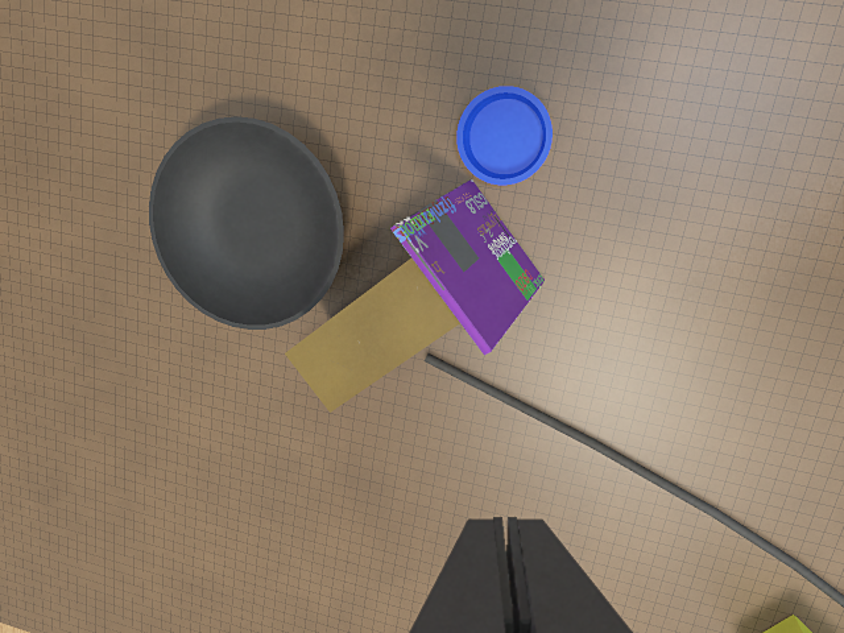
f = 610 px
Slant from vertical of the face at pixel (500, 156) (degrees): 90
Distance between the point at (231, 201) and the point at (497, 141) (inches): 7
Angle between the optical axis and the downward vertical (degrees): 19
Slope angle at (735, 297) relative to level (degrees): 0
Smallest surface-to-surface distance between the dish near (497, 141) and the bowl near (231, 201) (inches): 3
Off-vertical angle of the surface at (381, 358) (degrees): 90
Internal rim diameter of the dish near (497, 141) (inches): 2
